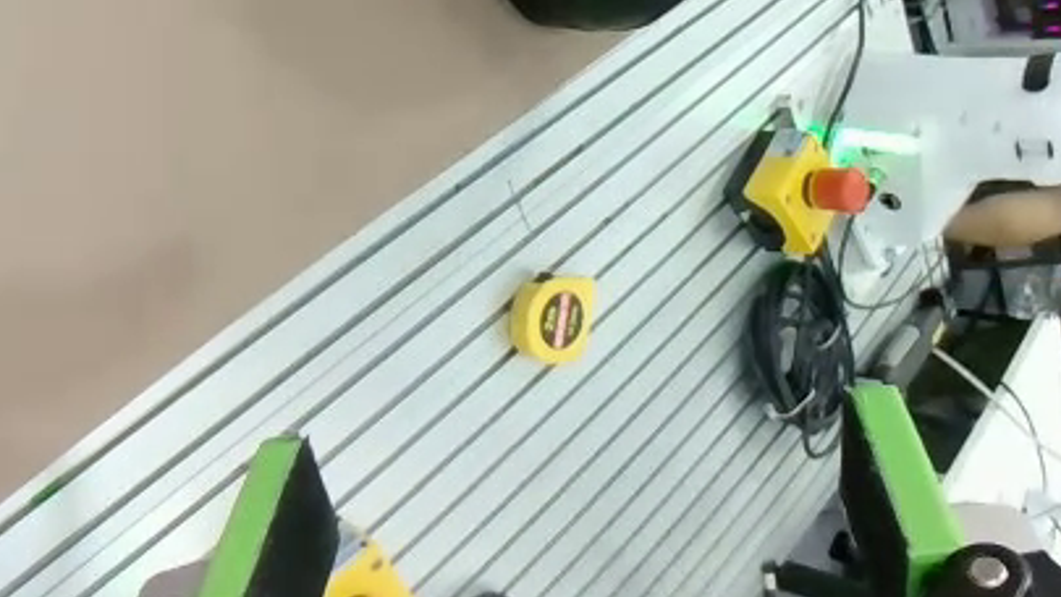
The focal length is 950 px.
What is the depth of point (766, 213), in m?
0.785
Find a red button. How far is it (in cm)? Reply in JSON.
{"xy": [852, 192], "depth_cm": 73.6}
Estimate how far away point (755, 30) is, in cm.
80.5
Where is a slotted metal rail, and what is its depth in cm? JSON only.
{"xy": [619, 234], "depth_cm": 70.2}
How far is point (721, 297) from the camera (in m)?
0.793
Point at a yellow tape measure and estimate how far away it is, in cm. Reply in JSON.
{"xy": [554, 312], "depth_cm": 63.7}
